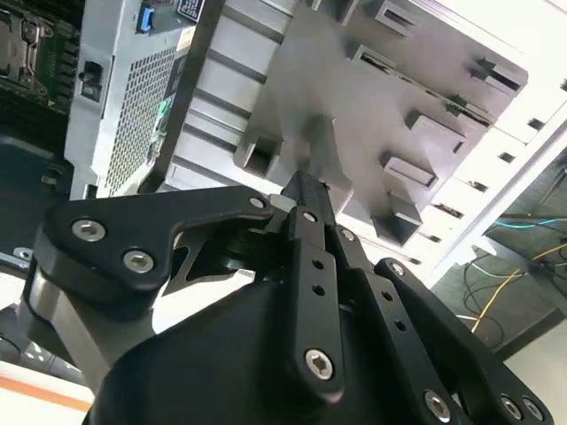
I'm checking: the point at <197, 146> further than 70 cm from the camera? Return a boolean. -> False
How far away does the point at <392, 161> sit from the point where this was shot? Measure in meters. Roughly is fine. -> Approximately 0.35 m
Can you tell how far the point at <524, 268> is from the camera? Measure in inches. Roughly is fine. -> Approximately 55 in
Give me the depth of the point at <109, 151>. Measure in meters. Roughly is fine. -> Approximately 0.22 m
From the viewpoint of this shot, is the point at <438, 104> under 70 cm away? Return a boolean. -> True
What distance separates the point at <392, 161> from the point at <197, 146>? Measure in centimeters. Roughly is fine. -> Approximately 21 cm
